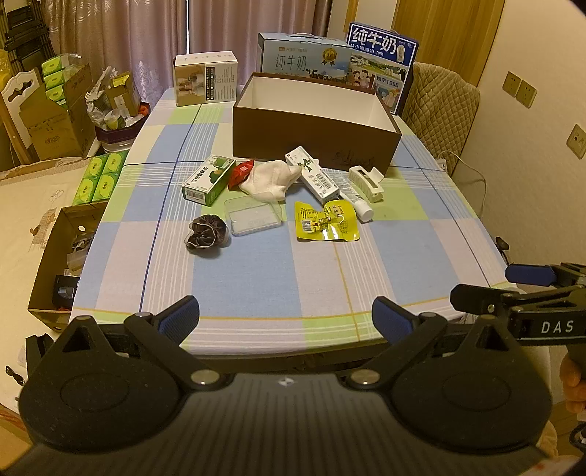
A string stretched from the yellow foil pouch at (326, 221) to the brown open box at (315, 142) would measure 18 cm.
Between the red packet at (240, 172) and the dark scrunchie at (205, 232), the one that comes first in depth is the dark scrunchie.
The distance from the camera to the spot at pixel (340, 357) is 33 cm.
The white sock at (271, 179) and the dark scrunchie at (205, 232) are 16 cm apart.
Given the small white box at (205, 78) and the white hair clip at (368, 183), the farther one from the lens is the small white box.
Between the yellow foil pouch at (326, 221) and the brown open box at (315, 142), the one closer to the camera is the yellow foil pouch.
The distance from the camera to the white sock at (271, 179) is 48 cm.
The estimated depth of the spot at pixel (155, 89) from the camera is 147 cm.
